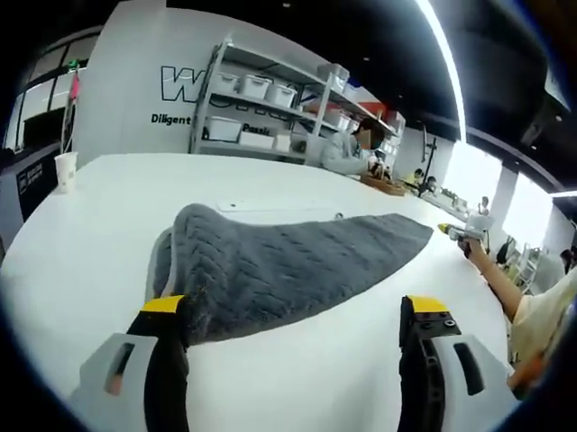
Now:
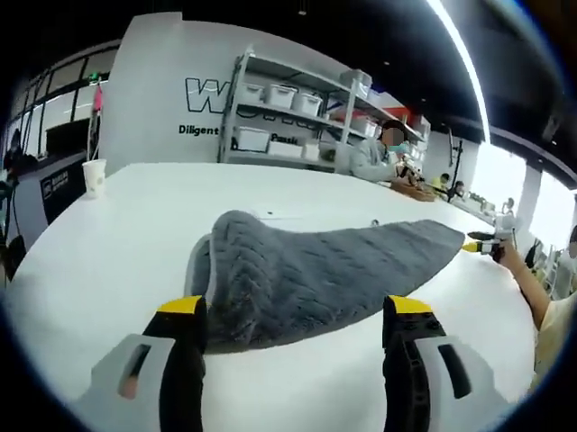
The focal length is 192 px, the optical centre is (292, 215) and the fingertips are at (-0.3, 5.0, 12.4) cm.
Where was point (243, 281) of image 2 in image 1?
[199, 275]
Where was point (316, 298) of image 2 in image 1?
[271, 291]
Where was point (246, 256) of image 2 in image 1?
[202, 250]
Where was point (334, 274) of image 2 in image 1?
[292, 267]
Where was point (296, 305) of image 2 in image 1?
[250, 299]
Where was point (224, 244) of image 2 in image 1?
[183, 237]
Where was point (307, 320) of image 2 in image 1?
[261, 314]
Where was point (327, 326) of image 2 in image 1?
[282, 319]
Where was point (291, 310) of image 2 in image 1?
[246, 304]
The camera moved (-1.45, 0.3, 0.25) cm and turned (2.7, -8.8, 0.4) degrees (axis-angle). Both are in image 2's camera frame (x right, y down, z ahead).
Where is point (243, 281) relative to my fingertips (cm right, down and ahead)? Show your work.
Match in image 1: (199, 275)
Lens distortion: too large to triangulate
Depth by eye ≈ 14.5 cm
Right of the camera ≈ -4.0 cm
Down from the camera ≈ 5.4 cm
Offset = (right, down, depth) − fingertips = (-4.0, 5.4, 14.5) − (-0.3, 5.0, 12.4) = (-3.7, 0.4, 2.1) cm
Between the fingers? no
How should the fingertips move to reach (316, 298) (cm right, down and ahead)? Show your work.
Match in image 1: (271, 291)
Lens distortion: too large to triangulate
Depth by eye ≈ 16.4 cm
Right of the camera ≈ 2.3 cm
Down from the camera ≈ 7.6 cm
Offset = (right, down, depth) − fingertips = (2.3, 7.6, 16.4) − (-0.3, 5.0, 12.4) = (2.6, 2.6, 4.0) cm
Between the fingers? no
